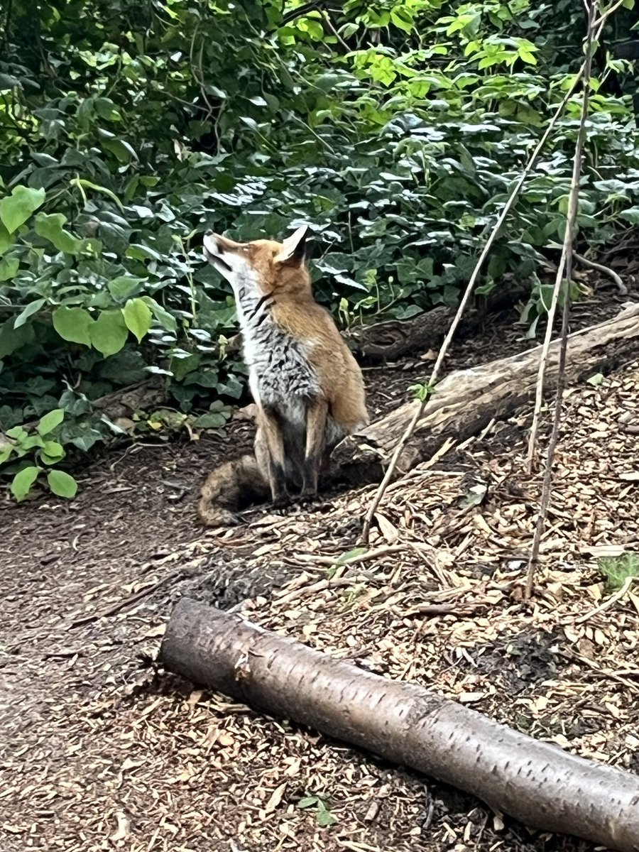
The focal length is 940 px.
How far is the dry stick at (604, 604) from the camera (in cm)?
352.5
